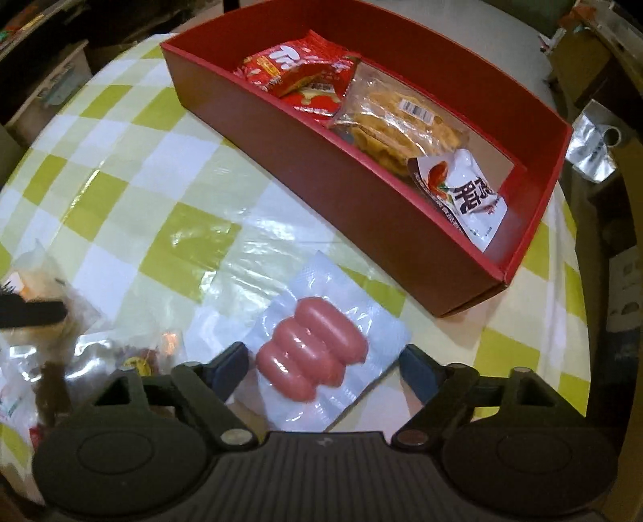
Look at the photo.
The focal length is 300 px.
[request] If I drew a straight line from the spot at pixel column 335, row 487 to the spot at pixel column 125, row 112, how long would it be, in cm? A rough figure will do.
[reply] 33
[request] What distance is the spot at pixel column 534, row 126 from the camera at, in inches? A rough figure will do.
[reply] 7
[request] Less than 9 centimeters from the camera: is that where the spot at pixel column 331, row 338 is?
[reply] no
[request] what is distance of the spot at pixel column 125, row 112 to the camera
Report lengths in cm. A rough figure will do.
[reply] 21
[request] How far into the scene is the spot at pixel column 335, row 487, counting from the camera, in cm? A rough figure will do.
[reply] 4
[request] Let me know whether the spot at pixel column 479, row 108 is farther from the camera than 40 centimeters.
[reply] no
